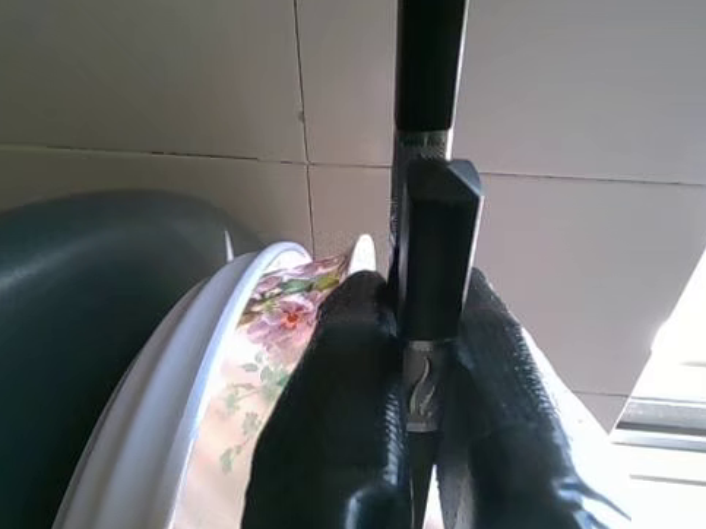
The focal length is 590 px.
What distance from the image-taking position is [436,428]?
8.1 cm

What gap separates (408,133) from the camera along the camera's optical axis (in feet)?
0.252

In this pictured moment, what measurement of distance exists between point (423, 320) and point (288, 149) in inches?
12.15

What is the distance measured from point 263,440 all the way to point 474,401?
0.024 metres

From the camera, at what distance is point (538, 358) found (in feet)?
0.243

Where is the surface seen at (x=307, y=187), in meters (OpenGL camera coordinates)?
(-0.030, 0.051, -0.387)

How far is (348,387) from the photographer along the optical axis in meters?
0.066

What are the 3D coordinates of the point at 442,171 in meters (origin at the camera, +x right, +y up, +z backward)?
(0.010, 0.011, -0.068)

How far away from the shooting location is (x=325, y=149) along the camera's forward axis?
0.364m

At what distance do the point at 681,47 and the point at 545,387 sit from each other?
11.31 inches

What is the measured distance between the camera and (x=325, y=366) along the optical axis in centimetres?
6.9

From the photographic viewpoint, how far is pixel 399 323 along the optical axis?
0.075m

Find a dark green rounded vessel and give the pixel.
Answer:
(15, 341)

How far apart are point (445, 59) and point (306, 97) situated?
280 millimetres

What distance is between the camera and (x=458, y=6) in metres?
0.069
